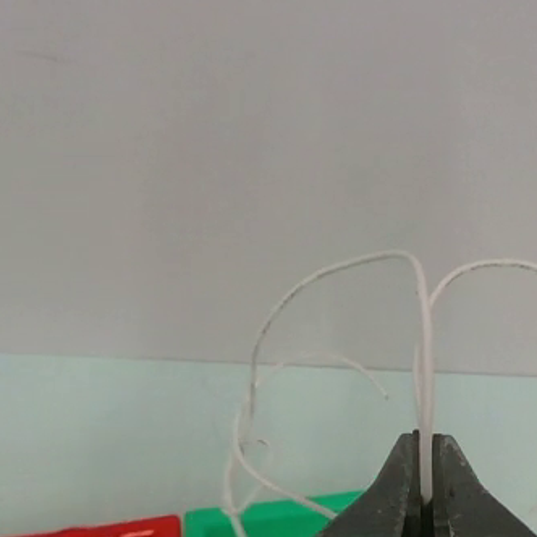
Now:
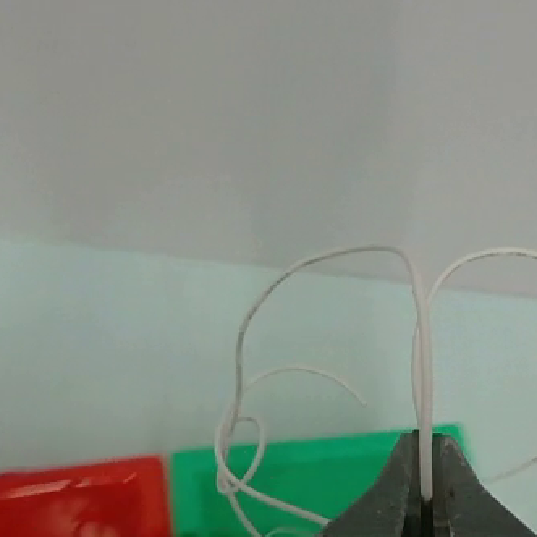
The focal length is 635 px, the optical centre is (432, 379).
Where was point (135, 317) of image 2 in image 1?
[177, 411]
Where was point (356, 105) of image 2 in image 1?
[331, 241]
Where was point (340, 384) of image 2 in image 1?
[339, 456]
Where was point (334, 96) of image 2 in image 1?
[313, 236]
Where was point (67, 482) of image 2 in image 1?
[112, 534]
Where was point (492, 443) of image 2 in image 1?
hidden
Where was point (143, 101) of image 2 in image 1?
[175, 252]
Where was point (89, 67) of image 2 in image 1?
[137, 233]
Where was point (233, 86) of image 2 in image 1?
[238, 236]
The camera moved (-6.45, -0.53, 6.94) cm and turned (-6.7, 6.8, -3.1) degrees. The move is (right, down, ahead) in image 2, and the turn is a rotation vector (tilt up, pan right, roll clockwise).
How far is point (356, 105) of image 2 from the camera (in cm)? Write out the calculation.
Match in image 1: (331, 241)
Lens distortion: small
Without the rotation = (331, 241) rotated by (6.7, -6.8, 3.1) degrees = (257, 148)
Parallax in x = 257 - 356 = -99 px
Pixels from centre = 257 - 432 = -175 px
Depth = (focal length * move right - pixels from centre * move ahead) / parallax = (635 * (-6.45) - (-175) * 6.94) / (-99) = (-4095.75 - (-1214.5)) / (-99) = -2881.25 / (-99) = 29.1 cm
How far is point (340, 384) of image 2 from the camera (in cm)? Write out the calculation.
Match in image 1: (339, 456)
Lens distortion: small
Without the rotation = (339, 456) rotated by (6.7, -6.8, 3.1) degrees = (259, 375)
Parallax in x = 259 - 340 = -81 px
Pixels from centre = 259 - 432 = -173 px
Depth = (focal length * move right - pixels from centre * move ahead) / parallax = (635 * (-6.45) - (-173) * 6.94) / (-81) = (-4095.75 - (-1200.62)) / (-81) = -2895.13 / (-81) = 35.7 cm
